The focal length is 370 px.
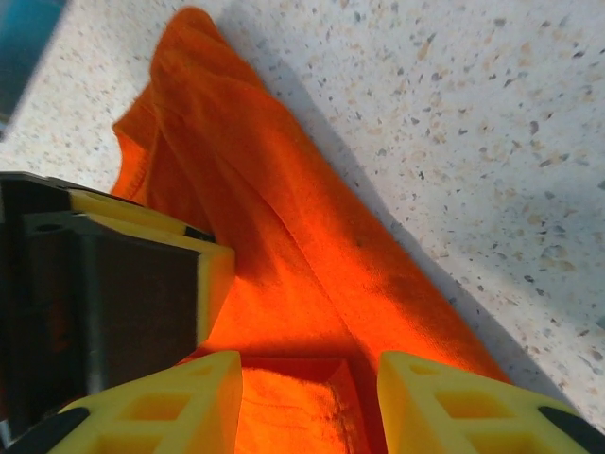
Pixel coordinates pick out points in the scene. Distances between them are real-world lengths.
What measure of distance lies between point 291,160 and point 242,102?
3.3cm

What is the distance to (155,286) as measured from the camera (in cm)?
11.3

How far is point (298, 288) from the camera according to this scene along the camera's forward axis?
14.4 cm

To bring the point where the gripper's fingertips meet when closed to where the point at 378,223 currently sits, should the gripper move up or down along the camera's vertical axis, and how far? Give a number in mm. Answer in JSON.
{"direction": "up", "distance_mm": 37}

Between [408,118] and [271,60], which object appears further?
[271,60]

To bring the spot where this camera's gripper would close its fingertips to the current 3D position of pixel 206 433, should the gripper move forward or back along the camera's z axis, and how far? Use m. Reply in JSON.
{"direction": "back", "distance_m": 0.028}

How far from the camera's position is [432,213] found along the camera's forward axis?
128 mm

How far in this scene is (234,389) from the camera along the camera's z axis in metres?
0.09

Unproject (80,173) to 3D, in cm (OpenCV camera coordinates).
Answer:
(-14.9, -3.8, 24.5)

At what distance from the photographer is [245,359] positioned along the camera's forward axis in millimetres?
160

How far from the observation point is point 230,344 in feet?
0.55

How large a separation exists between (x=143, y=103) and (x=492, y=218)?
0.17 m

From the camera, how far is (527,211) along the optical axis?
0.373 ft

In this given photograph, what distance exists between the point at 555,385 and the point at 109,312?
0.13 m

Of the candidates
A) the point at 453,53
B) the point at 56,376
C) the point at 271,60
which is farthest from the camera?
the point at 271,60

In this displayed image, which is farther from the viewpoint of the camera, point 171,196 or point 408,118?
point 171,196

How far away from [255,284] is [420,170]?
7.9 centimetres

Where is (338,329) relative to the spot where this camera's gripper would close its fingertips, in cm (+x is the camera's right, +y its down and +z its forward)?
(1.2, 0.2, 4.6)

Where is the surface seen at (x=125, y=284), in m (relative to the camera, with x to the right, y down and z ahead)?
(-0.051, 0.015, 0.106)

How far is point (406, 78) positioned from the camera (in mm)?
133

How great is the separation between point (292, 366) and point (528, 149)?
0.11 m

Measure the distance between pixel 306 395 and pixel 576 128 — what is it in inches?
4.78

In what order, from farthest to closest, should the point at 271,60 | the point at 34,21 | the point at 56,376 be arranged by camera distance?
the point at 34,21 > the point at 271,60 > the point at 56,376

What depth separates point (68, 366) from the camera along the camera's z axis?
0.10 metres

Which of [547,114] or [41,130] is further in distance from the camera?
[41,130]

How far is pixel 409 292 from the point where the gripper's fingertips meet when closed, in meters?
0.05

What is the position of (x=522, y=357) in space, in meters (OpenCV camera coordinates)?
(0.068, 0.040, 0.114)
